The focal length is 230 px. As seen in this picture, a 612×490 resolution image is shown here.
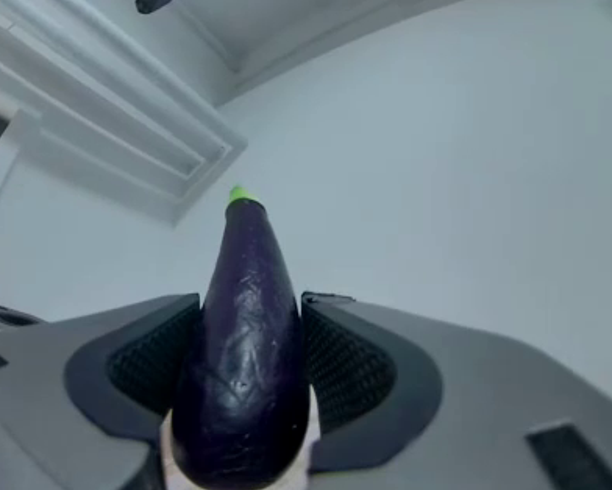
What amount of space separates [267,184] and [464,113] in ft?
2.759

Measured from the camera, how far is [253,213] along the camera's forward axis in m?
0.139

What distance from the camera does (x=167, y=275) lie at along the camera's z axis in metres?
1.223

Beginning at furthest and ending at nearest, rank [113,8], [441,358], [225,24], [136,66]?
[225,24] → [113,8] → [136,66] → [441,358]

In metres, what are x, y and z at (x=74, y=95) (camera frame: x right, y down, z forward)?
(-1.149, -0.691, 0.652)

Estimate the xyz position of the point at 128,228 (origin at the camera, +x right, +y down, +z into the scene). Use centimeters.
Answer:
(-94.5, -4.2, 105.6)

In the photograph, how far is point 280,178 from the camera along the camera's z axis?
3.329ft

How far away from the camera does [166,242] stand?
4.162 ft

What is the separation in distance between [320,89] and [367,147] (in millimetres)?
464

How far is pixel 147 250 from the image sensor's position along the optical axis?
3.796 ft

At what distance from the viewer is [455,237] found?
67.7 centimetres

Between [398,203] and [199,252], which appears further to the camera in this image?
[199,252]

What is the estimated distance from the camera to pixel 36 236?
63.4cm

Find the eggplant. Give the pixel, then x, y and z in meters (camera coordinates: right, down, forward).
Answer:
(244,361), at (-0.020, 0.041, 0.081)

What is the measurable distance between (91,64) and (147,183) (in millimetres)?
741

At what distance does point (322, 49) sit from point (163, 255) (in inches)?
69.21

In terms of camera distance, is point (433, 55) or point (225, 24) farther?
point (225, 24)

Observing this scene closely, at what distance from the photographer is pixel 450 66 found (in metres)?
0.745
